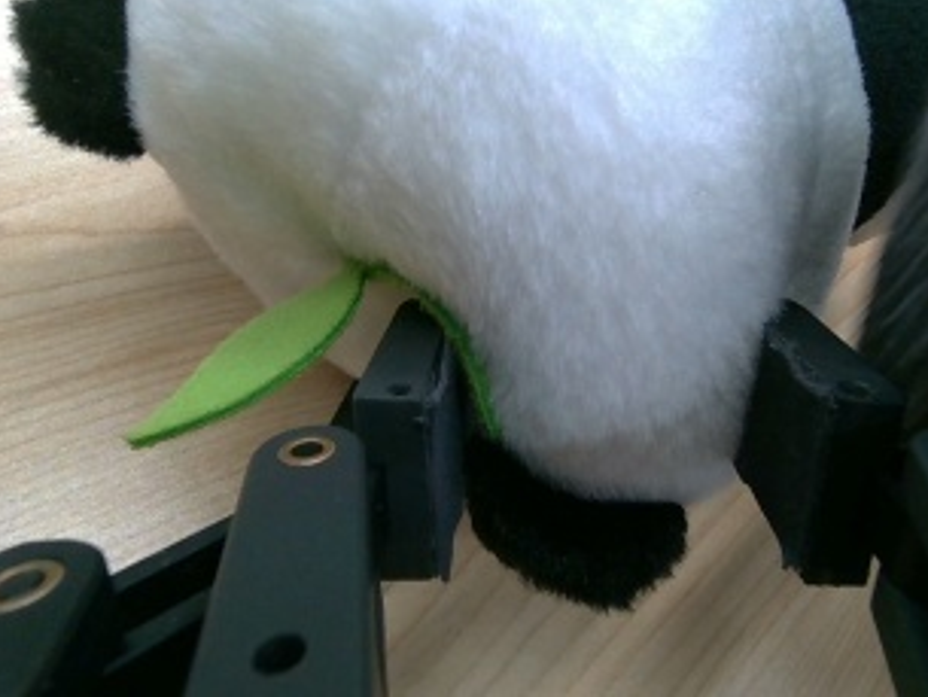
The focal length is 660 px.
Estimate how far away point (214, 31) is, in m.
0.08
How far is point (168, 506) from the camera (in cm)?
12.5
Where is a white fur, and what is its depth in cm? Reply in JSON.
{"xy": [564, 135], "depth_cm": 7.5}
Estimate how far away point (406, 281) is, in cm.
9.0
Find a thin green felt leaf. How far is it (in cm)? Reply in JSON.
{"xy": [266, 354], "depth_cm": 8.2}
